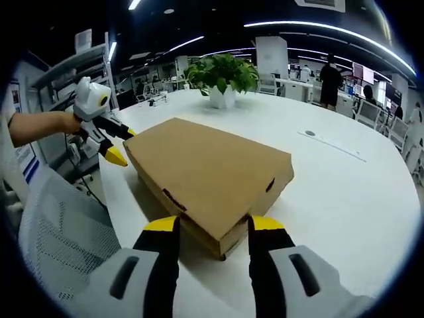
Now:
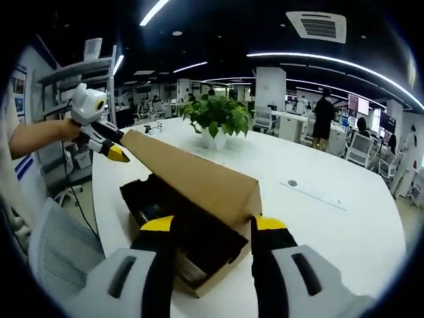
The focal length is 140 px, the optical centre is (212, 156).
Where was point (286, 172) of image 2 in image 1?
[302, 125]
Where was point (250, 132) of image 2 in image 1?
[258, 93]
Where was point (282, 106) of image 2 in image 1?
[285, 74]
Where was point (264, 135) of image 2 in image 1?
[272, 96]
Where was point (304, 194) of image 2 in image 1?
[324, 143]
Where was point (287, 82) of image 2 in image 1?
[289, 51]
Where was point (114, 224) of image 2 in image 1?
[122, 190]
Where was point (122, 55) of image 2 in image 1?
[115, 42]
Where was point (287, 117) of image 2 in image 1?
[292, 83]
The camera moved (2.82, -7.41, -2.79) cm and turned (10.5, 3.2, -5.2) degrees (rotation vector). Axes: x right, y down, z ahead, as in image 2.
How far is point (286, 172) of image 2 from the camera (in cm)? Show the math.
In image 1: (302, 125)
Lens distortion: too large to triangulate
Depth by eye ≈ 53.7 cm
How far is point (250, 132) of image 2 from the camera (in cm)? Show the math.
In image 1: (258, 93)
Lens distortion: too large to triangulate
Depth by eye ≈ 113.8 cm
